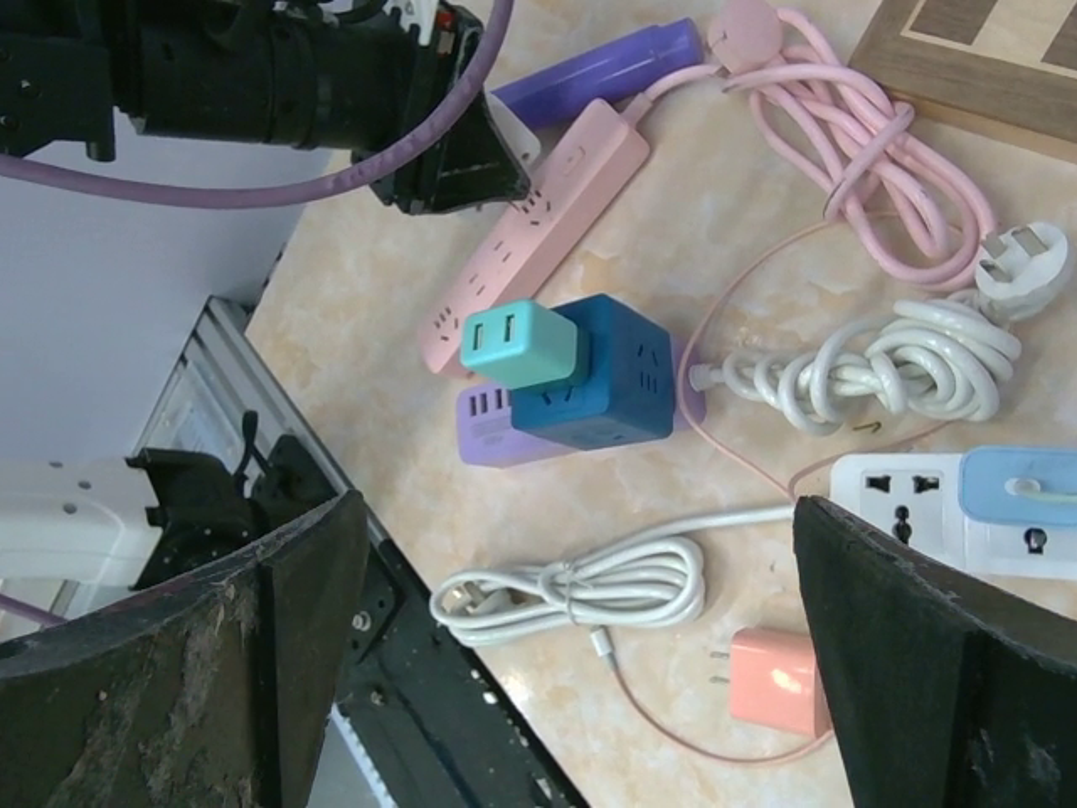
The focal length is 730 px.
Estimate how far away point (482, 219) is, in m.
0.521
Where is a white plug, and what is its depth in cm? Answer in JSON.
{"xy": [1022, 268], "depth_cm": 28.2}
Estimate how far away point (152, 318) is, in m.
0.699
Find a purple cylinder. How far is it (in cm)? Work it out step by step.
Location: (611, 74)
Opposite edges: (592, 51), (612, 101)
Size in pixels = sqrt((612 - 592)^2 + (101 - 51)^2) = 54 px
Actual size: about 3.1 cm
Distance from the camera = focal length * actual size / size in pixels = 730 * 3.1 / 54 = 41.9 cm
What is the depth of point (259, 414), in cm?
64.7
